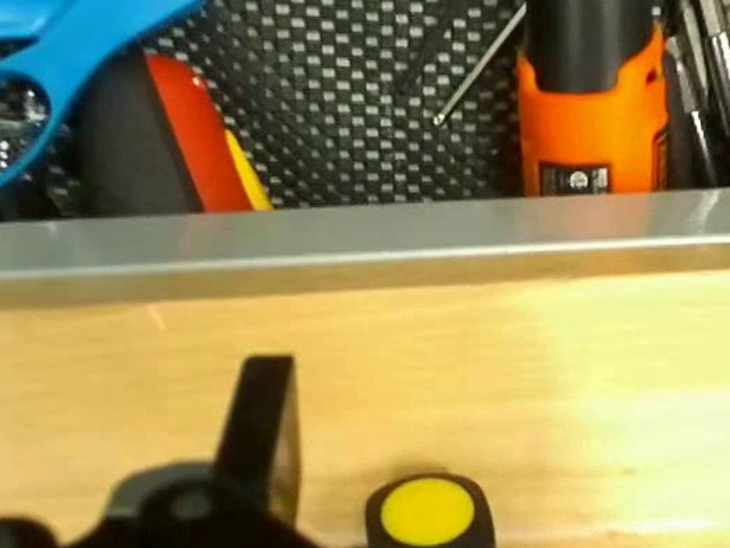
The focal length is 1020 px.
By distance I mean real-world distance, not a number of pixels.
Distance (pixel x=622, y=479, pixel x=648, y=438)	0.6 inches
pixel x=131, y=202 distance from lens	14.0 inches
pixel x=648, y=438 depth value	11.3 inches
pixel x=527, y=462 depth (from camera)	11.4 inches
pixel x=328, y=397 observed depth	10.9 inches
